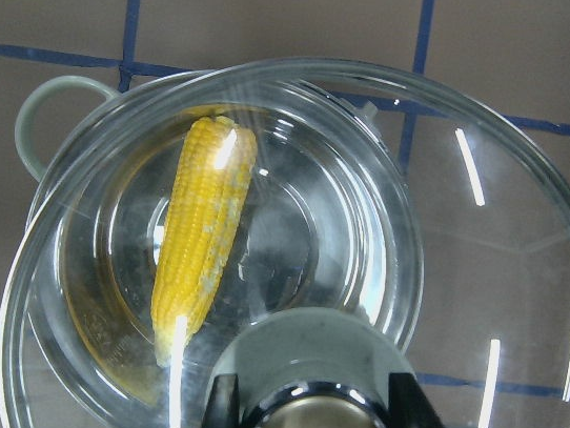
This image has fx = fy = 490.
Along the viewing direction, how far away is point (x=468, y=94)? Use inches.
16.6
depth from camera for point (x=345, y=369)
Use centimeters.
15.0
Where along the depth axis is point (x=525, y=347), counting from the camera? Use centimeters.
44.9
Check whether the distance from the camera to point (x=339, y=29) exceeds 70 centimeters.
no
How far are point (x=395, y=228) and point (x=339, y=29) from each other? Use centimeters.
20.3
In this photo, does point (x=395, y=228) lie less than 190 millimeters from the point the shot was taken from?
no
